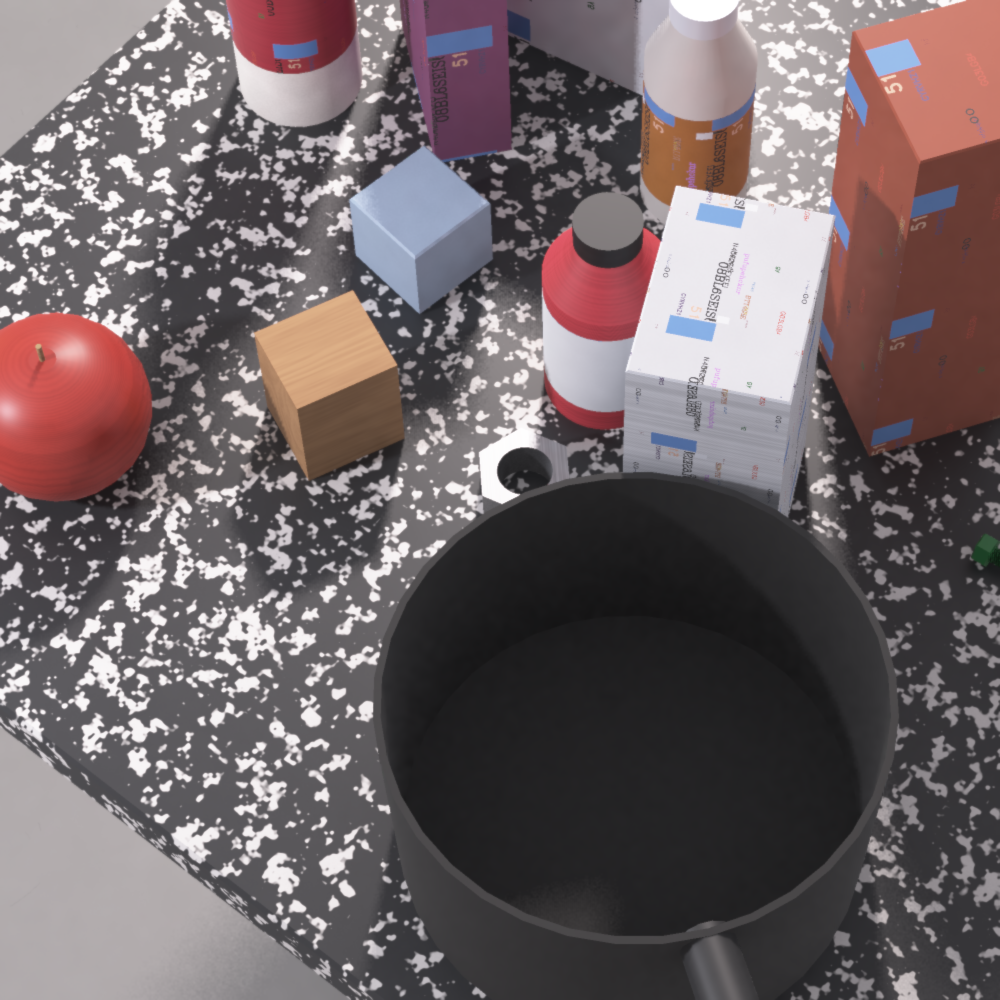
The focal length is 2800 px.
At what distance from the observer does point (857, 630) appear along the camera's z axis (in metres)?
1.098

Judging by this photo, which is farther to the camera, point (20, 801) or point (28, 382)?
point (20, 801)

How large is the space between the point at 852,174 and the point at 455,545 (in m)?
0.228

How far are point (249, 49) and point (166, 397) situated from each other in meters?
0.172

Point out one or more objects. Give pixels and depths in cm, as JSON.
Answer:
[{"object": "block", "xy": [330, 384], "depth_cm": 120.4}, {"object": "pot", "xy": [633, 742], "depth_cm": 117.7}]

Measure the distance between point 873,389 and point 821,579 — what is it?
0.135m

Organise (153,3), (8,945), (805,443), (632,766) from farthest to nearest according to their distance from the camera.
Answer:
(153,3), (8,945), (805,443), (632,766)

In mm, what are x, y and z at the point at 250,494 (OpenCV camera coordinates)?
(-111, -2, 1247)

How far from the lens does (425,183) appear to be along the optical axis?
1.275 metres

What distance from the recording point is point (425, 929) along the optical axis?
114.1 cm

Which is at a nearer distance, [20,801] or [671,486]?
[671,486]

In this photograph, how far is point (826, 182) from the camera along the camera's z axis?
4.352ft

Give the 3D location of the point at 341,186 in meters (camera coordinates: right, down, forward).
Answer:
(-0.076, -0.149, 1.332)

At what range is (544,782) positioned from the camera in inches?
46.00

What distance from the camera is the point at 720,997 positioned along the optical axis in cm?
99.9

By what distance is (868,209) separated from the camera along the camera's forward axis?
1143 mm

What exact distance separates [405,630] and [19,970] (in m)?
0.846

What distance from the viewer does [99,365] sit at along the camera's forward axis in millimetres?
1199
